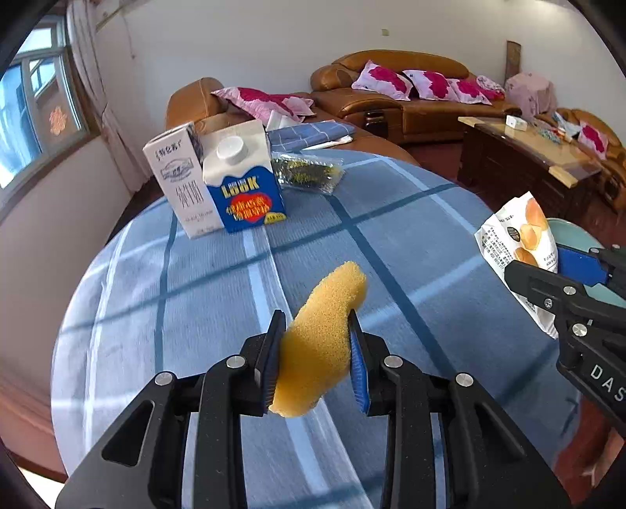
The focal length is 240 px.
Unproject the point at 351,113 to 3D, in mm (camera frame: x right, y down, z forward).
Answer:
(260, -973, 1413)

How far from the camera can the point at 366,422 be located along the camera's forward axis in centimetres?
11.7

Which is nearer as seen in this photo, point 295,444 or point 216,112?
point 295,444

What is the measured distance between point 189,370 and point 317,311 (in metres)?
0.13

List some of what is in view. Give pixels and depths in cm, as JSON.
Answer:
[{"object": "blue checked tablecloth", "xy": [188, 313], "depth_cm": 19.3}, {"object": "yellow sponge", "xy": [321, 345], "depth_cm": 9.5}, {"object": "white milk carton", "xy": [176, 184], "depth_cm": 22.0}, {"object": "white cap", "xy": [231, 149], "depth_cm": 20.3}, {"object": "wrapper", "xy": [517, 231], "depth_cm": 10.2}]

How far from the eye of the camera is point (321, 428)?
119mm

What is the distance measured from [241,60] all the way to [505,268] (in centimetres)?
248.3

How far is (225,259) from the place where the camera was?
0.769ft

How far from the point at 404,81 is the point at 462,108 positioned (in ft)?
1.86

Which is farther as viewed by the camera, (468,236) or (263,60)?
(263,60)

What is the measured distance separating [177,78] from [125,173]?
3.304ft

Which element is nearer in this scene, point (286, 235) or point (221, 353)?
point (221, 353)

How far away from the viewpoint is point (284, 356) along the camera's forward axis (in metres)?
0.09

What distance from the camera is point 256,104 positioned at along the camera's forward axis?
103.8 centimetres

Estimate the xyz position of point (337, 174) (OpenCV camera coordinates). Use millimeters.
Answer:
(31, -104, 291)

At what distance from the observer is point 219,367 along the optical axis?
0.07 m

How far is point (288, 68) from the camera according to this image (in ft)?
5.83

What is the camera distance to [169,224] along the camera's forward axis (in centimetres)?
29.8
